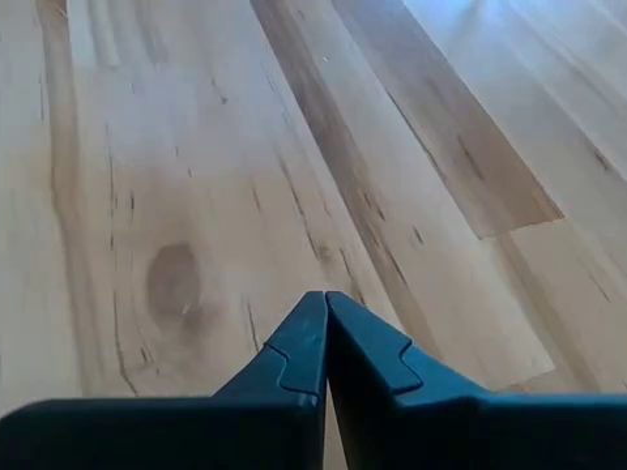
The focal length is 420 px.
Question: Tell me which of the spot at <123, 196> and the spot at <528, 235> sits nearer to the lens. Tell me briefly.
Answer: That would be the spot at <123, 196>.

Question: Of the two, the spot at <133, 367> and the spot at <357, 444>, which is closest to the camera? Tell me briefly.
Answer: The spot at <357, 444> is closer.

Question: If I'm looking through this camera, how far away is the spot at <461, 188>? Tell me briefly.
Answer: Close to 6.8 inches.

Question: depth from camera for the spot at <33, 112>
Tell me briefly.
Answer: Roughly 6.1 inches.

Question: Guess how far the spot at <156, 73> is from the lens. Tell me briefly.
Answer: It's about 7.0 inches away.

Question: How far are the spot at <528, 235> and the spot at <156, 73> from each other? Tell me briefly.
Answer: My estimate is 6.5 inches.

